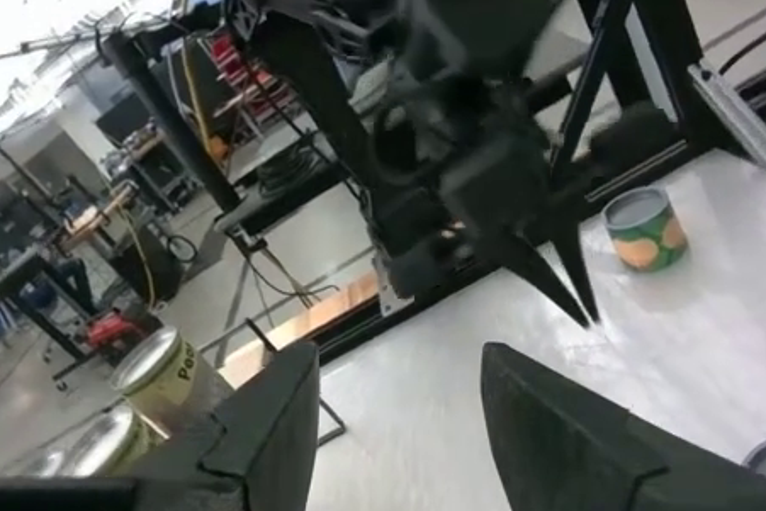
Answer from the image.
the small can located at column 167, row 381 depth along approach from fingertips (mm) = 258
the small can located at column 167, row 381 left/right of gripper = left
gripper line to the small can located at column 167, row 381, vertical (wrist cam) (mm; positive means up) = -161
